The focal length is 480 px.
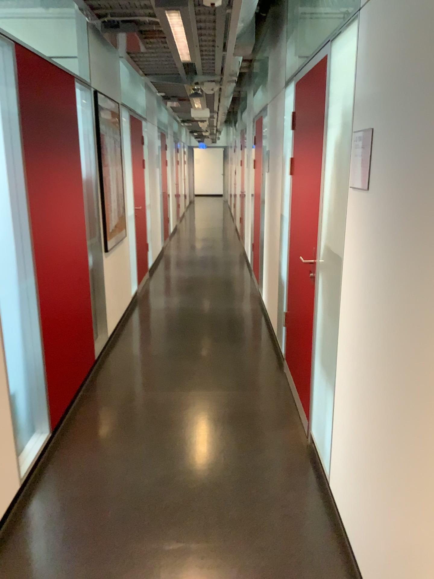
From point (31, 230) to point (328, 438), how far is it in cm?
185

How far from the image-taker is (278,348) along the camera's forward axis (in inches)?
154

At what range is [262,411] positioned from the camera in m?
3.16

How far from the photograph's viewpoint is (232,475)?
2535mm

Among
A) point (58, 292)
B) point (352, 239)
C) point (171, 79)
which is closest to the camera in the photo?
point (352, 239)

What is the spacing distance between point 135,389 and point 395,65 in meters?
2.74

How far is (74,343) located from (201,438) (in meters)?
1.11

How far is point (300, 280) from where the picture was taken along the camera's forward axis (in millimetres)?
3250

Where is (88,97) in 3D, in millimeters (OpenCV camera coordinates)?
(-952, -1382, 3598)

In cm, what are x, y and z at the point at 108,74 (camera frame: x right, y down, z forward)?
(-98, -190, 441)

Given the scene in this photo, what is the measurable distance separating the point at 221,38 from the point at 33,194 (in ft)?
4.80

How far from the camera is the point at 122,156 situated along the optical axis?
191 inches

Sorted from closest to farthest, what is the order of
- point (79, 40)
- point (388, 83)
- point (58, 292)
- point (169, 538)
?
point (388, 83) < point (169, 538) < point (58, 292) < point (79, 40)

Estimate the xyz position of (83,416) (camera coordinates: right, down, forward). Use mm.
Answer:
(-856, 860, 3127)

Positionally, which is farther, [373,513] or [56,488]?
[56,488]

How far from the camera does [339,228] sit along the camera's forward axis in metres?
2.22

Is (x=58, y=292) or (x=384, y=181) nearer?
(x=384, y=181)

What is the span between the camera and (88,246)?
3627 millimetres

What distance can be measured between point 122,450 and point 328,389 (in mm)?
1223

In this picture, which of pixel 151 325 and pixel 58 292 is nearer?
pixel 58 292

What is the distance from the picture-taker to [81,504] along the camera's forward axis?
2.31 m

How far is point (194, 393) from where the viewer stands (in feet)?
11.3

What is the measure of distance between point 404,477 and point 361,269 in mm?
742
